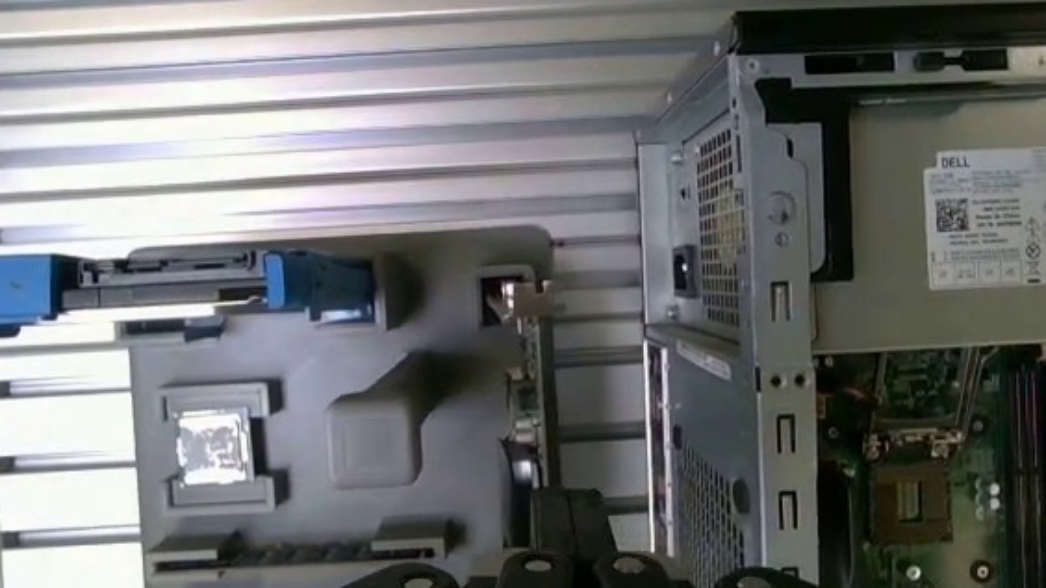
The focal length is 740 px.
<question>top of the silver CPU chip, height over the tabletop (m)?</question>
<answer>0.018 metres</answer>
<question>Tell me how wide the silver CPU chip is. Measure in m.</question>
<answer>0.037 metres</answer>
